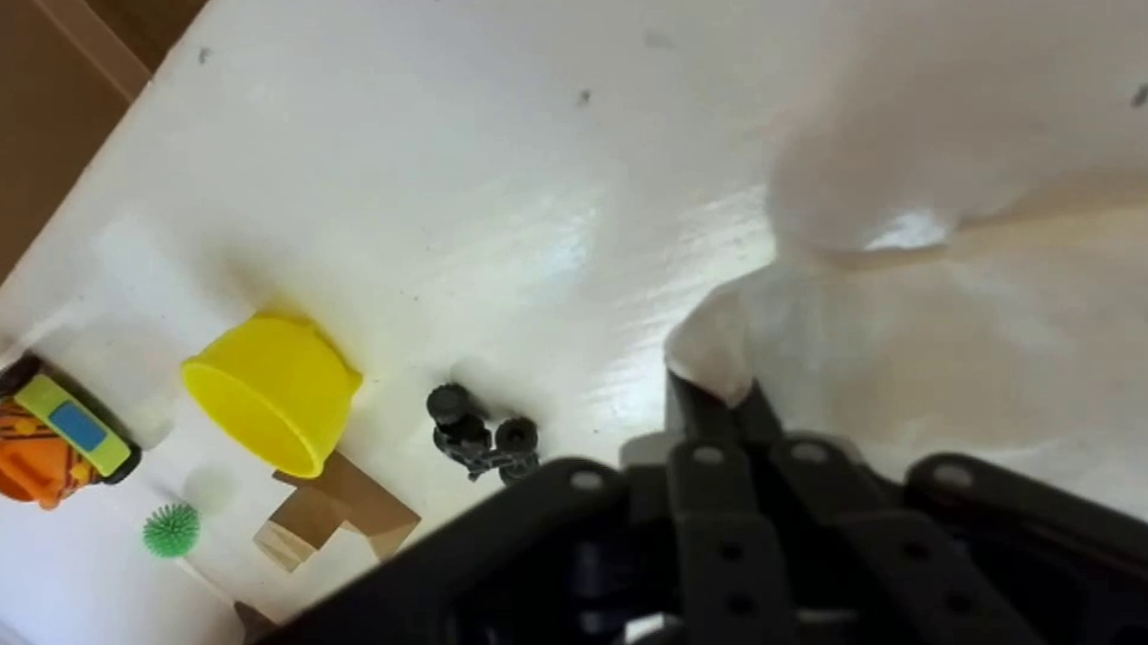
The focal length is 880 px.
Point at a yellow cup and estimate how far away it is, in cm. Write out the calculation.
Location: (276, 391)
Edge pixels: (225, 333), (336, 445)
Span in the image = √((336 - 225)² + (445 - 333)²) = 158 px
True span ≈ 5.3 cm
Depth = focal length · true span / span in the image = 880 · 5.3 / 158 = 29.5 cm
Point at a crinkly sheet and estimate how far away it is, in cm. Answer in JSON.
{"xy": [1030, 354], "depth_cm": 16.1}
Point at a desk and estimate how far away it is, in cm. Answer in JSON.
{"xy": [456, 91], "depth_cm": 18.8}
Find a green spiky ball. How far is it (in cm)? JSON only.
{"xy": [171, 529], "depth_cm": 63.4}
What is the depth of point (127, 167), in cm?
29.5
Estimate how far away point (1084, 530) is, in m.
0.107
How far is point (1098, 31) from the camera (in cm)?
11.7
